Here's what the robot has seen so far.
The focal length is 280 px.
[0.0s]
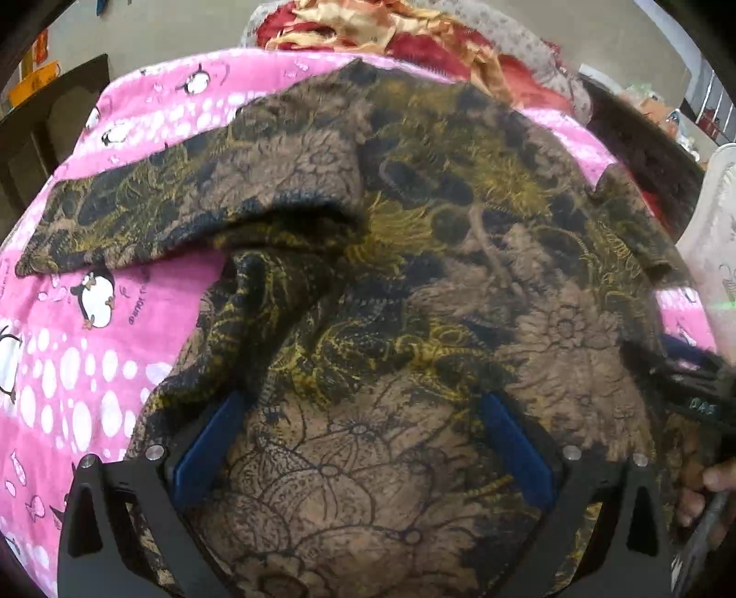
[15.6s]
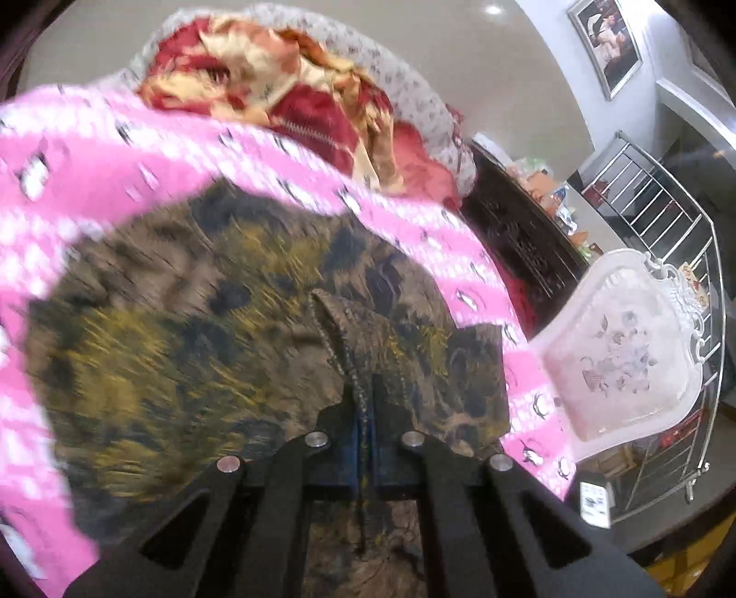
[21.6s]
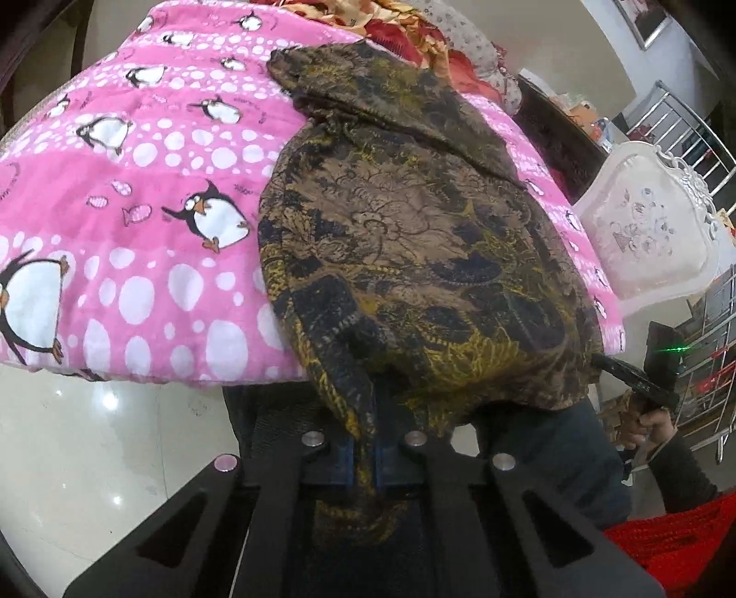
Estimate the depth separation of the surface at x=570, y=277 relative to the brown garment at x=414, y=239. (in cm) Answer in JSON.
{"result_cm": 12.4}
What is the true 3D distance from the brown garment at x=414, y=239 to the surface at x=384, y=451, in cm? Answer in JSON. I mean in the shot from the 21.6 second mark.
{"result_cm": 14.8}
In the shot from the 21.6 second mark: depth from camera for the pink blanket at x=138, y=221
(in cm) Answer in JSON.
{"result_cm": 10.6}
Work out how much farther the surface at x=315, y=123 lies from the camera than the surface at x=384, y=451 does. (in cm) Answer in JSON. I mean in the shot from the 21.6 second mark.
{"result_cm": 13.9}
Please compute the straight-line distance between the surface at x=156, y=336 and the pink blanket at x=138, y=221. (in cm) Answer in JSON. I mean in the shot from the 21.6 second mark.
{"result_cm": 6.8}
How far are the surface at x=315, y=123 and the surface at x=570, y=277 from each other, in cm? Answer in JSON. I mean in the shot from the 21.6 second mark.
{"result_cm": 36.1}
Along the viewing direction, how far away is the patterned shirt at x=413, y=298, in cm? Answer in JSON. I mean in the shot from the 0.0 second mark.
{"result_cm": 13.5}
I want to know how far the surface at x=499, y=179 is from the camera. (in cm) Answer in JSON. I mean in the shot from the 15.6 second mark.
{"result_cm": 115.3}
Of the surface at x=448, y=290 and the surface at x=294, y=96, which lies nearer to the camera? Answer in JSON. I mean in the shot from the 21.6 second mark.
{"result": "surface at x=448, y=290"}
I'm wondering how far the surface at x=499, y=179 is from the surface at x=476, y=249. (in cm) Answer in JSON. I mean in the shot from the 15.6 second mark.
{"result_cm": 84.1}
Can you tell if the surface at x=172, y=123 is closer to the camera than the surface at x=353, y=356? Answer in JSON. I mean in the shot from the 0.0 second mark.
{"result": false}
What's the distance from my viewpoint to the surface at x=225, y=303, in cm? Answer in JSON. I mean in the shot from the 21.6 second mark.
{"result_cm": 11.1}
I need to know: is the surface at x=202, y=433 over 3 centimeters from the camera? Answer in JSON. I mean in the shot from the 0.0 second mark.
{"result": true}
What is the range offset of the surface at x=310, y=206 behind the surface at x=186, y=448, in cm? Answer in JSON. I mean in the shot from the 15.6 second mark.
{"result_cm": 16.1}
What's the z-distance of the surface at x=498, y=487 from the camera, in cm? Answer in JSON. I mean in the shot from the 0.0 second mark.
{"result_cm": 8.8}
